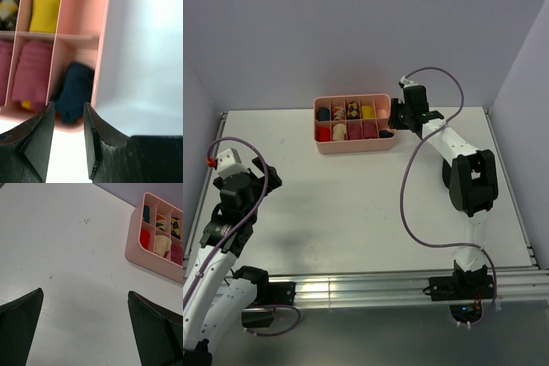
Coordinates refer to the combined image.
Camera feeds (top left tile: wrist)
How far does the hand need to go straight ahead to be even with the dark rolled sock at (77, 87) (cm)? 6.0
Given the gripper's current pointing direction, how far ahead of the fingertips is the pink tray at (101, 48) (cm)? 7.3
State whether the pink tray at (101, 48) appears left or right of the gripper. right
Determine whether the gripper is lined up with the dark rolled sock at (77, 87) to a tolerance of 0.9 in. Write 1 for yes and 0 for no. 0
